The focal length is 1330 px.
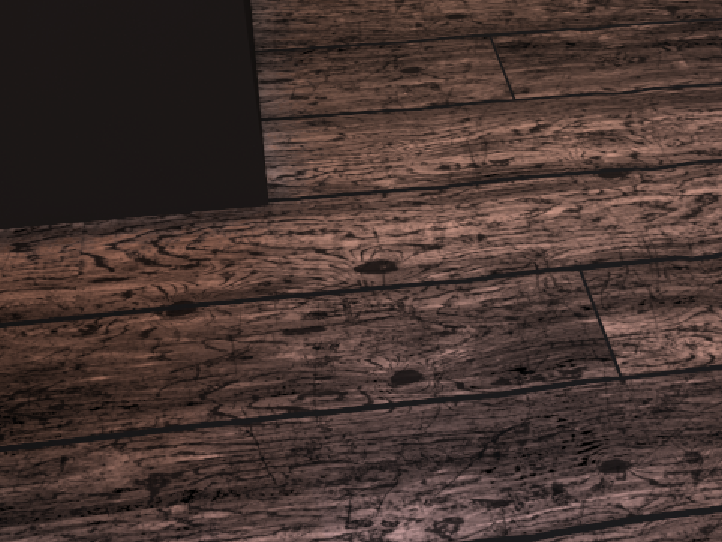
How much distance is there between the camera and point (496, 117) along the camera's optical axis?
1951 millimetres

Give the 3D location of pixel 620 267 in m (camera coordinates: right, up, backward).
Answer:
(0.33, 0.00, -1.66)

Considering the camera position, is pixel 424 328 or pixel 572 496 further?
pixel 424 328

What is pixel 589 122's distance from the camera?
193cm

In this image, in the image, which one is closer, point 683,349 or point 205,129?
point 683,349

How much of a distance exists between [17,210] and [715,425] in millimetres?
924

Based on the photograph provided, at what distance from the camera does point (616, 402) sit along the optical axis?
148cm

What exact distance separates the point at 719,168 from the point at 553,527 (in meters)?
0.69

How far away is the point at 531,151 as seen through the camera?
1875mm

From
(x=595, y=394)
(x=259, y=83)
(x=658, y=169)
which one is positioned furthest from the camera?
(x=259, y=83)

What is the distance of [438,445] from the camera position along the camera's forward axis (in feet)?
4.75

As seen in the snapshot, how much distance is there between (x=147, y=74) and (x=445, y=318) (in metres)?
0.47

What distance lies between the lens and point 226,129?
1704 millimetres

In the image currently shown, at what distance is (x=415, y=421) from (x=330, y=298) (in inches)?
9.2

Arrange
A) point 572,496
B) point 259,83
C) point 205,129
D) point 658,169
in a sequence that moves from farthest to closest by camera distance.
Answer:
1. point 259,83
2. point 658,169
3. point 205,129
4. point 572,496

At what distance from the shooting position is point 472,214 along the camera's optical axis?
1.76 meters

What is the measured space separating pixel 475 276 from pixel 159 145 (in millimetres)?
433

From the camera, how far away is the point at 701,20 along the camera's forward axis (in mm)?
2166

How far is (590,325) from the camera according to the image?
158 cm

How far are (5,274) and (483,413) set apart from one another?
64 centimetres

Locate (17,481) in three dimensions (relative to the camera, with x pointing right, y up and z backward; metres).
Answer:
(-0.36, -0.22, -1.44)

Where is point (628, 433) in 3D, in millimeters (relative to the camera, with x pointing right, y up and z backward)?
(293, -179, -1446)

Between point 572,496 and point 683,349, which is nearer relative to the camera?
point 572,496
